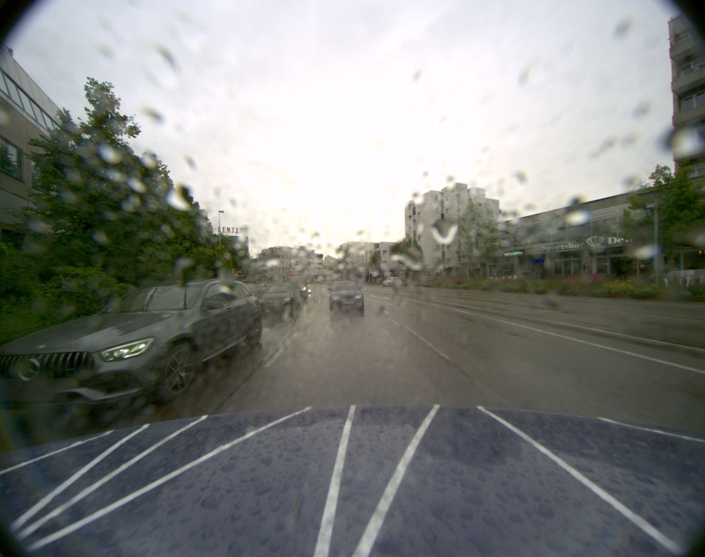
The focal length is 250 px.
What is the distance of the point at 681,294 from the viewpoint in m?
10.3

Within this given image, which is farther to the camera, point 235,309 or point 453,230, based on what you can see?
point 453,230

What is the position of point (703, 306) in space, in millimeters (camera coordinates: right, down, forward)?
(13521, 991, 9565)

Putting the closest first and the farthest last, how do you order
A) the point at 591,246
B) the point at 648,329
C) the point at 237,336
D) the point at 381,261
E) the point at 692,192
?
the point at 237,336 < the point at 648,329 < the point at 692,192 < the point at 591,246 < the point at 381,261

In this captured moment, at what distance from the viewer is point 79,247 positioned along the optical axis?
12219mm

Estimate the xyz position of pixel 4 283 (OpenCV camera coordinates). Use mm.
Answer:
(-11370, 69, 8058)

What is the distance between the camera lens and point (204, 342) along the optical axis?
159 inches

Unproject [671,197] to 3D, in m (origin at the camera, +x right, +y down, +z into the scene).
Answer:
(21.38, -5.63, 16.66)

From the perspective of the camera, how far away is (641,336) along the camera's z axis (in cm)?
595

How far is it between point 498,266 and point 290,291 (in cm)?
3143

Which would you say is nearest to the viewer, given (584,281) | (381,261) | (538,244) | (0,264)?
(0,264)

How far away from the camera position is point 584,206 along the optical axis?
80.1 ft

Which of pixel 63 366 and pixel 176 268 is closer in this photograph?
pixel 63 366

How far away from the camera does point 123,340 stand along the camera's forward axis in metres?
3.09

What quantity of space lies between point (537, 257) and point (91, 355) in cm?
4014

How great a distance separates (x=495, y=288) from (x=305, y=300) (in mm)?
15211

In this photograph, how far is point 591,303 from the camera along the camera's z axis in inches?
450

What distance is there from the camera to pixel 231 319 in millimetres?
5057

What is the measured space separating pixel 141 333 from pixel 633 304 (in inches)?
663

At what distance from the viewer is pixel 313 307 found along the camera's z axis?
1466 cm

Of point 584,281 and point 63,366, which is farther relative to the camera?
point 584,281

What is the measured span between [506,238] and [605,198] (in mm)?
9922

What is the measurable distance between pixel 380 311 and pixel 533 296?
36.2 feet
